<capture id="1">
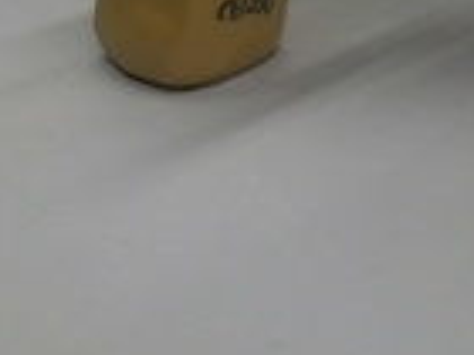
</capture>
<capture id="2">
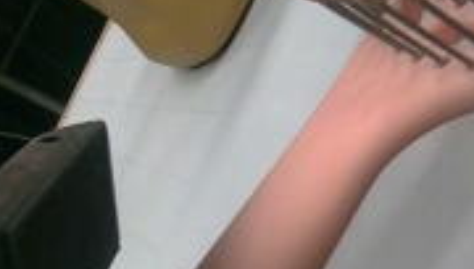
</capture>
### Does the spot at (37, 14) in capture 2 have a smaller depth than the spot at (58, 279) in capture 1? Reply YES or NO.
NO

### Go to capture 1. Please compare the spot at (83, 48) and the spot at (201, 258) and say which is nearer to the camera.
The spot at (201, 258)

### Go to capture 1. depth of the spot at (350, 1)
385 mm

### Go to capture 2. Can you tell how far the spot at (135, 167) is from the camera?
273 mm

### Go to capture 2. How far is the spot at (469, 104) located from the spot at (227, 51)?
185 mm

